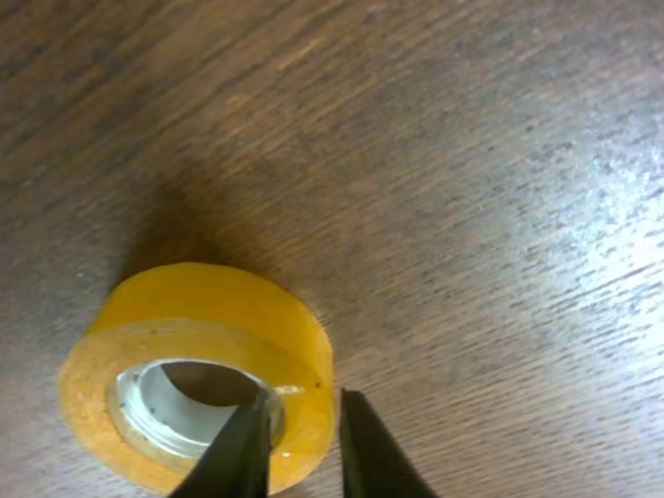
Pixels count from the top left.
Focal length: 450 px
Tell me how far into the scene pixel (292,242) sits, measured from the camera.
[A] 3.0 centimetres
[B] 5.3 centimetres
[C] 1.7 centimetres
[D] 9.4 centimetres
D
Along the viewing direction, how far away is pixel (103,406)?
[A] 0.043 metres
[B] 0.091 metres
B
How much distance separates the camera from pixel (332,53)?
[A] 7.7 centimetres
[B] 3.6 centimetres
A
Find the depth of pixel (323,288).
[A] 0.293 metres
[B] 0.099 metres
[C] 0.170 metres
B
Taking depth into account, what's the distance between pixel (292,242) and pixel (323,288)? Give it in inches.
0.5 inches
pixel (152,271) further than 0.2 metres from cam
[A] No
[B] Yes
A
